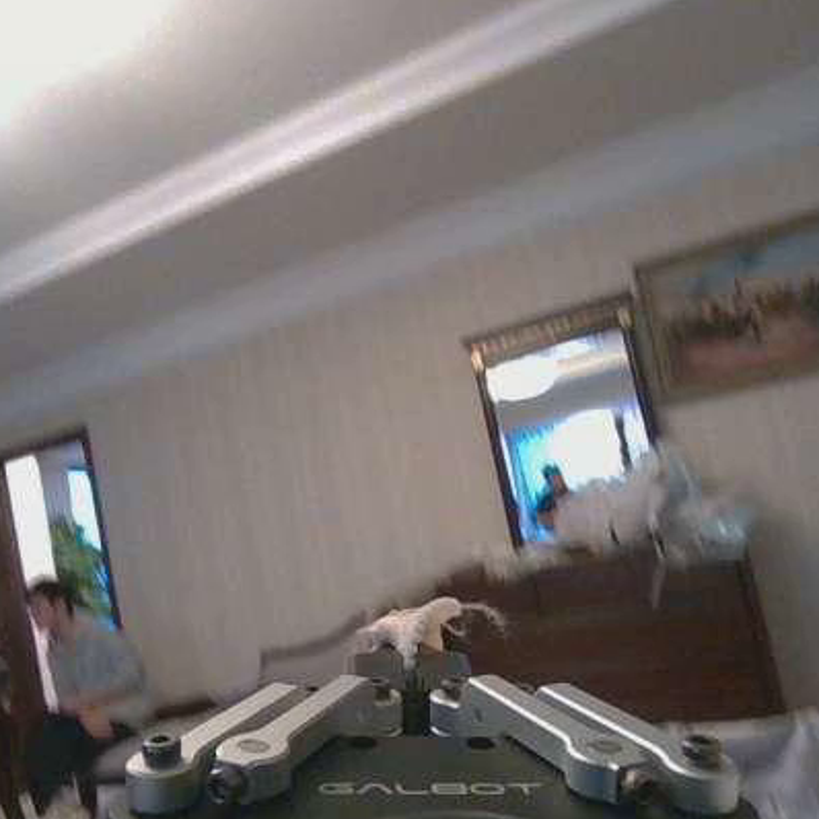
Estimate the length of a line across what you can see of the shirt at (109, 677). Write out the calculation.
Physical span ≈ 54.1 cm
Edge pixels: (51, 646), (149, 698)
Apparent span = √((149 − 51)² + (698 − 646)²) = 111 px
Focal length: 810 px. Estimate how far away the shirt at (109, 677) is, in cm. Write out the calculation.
Distance from the camera = focal length × physical span / apparent span = 810 × 54.1 / 111 = 394.8 cm
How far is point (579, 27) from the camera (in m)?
2.489
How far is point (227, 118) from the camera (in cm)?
279.0
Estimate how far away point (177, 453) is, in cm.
447.3
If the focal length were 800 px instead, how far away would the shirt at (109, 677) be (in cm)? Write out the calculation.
Distance from the camera = focal length × physical span / apparent span = 800 × 54.1 / 111 = 389.9 cm
